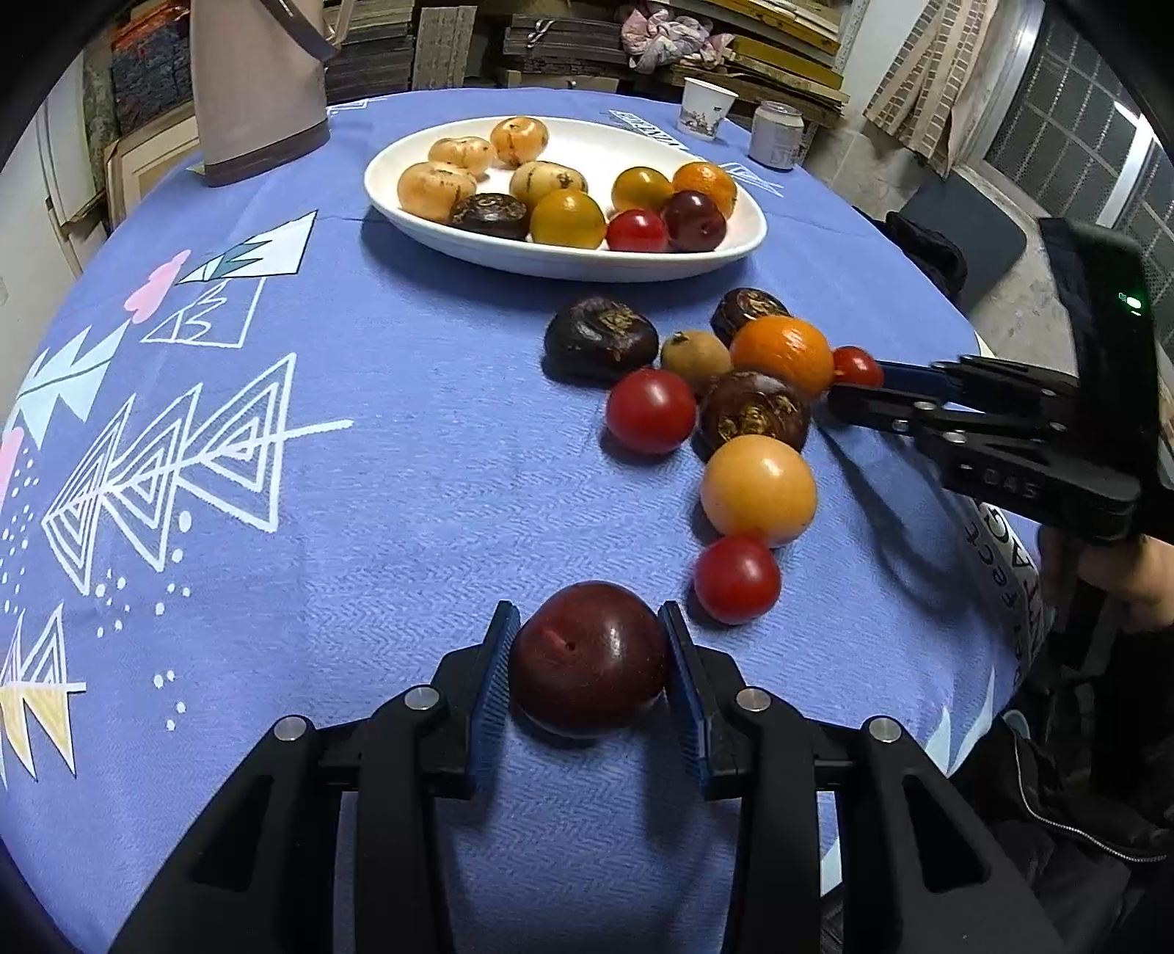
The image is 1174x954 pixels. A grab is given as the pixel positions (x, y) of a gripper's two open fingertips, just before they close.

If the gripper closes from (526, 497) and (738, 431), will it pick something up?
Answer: No

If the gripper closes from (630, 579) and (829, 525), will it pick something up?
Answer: Yes

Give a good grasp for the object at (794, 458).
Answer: [[652, 490], [803, 586]]

